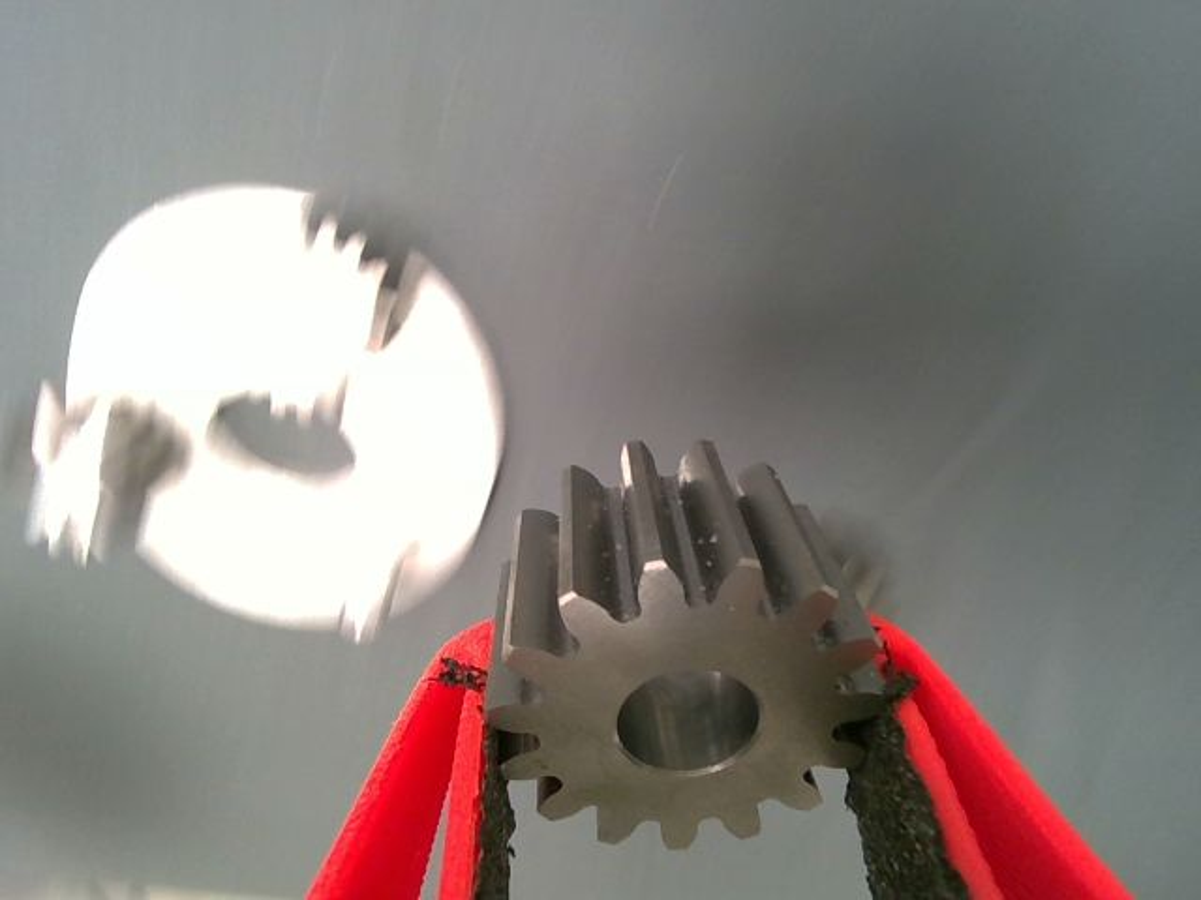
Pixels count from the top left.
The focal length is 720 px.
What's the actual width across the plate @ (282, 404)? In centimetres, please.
13.3 cm.
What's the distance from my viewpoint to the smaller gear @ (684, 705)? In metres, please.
0.083 m.
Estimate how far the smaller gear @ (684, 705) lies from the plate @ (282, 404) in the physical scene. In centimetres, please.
18.4 cm.
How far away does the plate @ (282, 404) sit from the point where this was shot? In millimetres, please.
224 mm.
